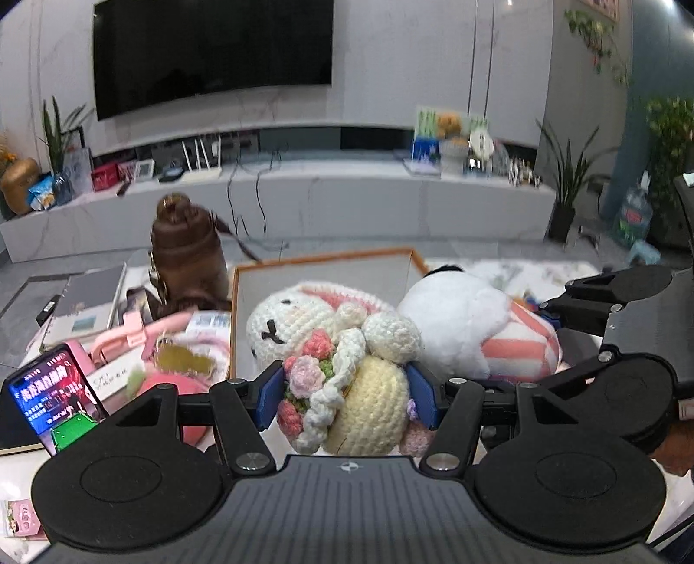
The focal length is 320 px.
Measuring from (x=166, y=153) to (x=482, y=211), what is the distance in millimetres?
1614

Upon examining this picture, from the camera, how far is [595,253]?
60.47 inches

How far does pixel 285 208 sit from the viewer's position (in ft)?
4.51

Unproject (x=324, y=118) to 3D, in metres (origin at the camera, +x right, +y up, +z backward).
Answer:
(-0.114, 0.813, -1.382)

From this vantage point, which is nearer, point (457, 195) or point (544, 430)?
point (544, 430)

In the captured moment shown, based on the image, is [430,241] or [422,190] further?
[430,241]

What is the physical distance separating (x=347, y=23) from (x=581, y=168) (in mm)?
1405

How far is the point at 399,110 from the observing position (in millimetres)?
1374

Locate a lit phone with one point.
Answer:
[57,398]

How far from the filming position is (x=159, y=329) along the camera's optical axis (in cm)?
38.0

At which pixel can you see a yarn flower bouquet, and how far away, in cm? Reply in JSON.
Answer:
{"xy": [342, 369], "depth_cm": 12.0}

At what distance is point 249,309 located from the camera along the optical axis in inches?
14.79

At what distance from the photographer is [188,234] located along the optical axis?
39.1 centimetres

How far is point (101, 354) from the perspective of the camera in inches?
13.24

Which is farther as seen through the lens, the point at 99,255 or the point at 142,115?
the point at 99,255

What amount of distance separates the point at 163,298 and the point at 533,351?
0.46 metres

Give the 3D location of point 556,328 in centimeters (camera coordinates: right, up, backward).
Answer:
(12.8, -2.3, -17.0)

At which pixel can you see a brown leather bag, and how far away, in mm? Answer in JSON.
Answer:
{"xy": [187, 256], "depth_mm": 397}

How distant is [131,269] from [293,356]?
0.58 meters

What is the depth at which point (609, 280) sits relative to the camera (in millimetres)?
155
